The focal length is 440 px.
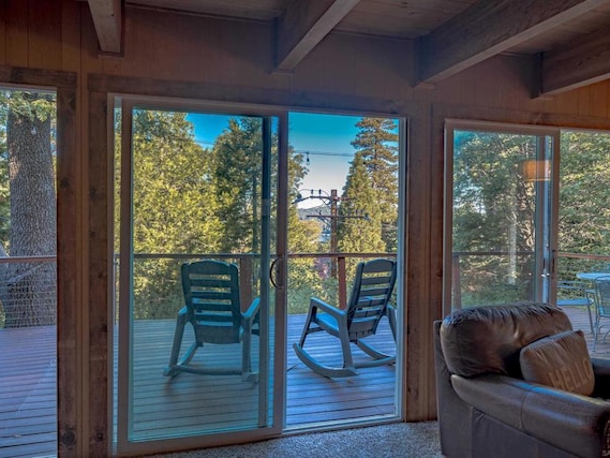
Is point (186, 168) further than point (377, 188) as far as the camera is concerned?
No

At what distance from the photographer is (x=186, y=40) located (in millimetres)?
2407

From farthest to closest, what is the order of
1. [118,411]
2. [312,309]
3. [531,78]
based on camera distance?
1. [312,309]
2. [531,78]
3. [118,411]

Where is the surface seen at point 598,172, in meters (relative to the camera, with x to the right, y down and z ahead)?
(4.48, -0.87, 6.61)

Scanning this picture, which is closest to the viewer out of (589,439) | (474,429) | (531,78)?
(589,439)

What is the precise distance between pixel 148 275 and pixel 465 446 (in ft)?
6.11

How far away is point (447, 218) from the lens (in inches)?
112

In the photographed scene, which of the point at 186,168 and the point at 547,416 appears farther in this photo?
the point at 186,168

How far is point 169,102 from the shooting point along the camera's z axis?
2422 millimetres

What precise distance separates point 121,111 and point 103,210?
0.54 m

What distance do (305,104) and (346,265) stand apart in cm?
326

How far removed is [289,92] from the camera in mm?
2588

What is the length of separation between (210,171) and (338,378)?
2.10 meters

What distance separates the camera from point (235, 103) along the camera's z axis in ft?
8.19

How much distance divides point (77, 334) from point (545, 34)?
315 centimetres

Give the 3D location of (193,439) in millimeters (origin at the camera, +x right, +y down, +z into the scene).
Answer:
(-628, 1185, 2489)

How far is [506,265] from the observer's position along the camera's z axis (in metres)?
3.04

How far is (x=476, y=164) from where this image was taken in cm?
295

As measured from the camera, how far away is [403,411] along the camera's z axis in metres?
2.82

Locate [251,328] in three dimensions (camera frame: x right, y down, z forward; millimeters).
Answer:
(-318, 593, 2618)

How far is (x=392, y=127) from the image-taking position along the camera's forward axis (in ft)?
20.0

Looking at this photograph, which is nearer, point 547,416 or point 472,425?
point 547,416

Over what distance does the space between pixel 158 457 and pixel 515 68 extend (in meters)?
3.28
